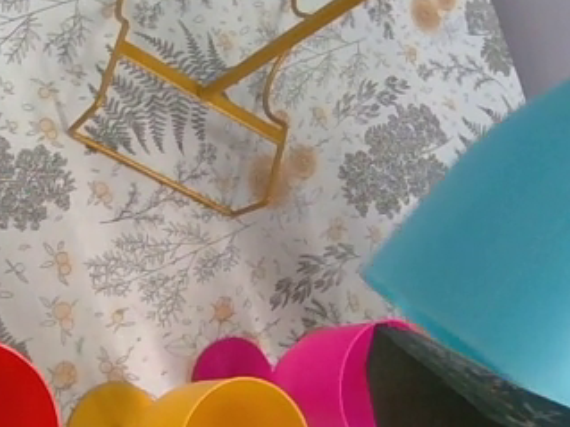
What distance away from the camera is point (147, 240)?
56.7 centimetres

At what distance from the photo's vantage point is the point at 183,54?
24.35 inches

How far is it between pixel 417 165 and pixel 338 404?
0.369 meters

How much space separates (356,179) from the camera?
2.328 feet

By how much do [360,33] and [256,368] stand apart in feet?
1.103

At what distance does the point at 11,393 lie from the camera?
33.0cm

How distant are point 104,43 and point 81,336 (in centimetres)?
22.2

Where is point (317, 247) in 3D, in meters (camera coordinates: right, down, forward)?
(0.024, 0.029, 0.667)

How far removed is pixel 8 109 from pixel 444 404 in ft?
1.541

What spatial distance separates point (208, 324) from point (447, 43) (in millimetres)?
413

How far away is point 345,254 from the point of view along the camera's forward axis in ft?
2.246

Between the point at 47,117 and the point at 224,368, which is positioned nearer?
the point at 47,117

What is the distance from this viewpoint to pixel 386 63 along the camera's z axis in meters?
0.761

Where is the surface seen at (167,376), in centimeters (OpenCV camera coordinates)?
(-8.8, 12.0, 55.6)

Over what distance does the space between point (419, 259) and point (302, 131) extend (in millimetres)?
479

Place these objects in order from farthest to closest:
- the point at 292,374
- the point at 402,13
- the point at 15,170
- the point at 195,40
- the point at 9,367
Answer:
the point at 402,13
the point at 195,40
the point at 15,170
the point at 292,374
the point at 9,367

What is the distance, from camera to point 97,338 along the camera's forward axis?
20.78 inches

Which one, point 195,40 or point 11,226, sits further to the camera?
point 195,40

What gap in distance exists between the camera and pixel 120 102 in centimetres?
57.5

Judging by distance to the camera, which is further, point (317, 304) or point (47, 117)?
point (317, 304)

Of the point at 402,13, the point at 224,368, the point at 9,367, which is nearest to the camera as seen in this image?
the point at 9,367

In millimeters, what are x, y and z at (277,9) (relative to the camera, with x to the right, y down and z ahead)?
(-9, -178, 689)

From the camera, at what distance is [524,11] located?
0.883 meters
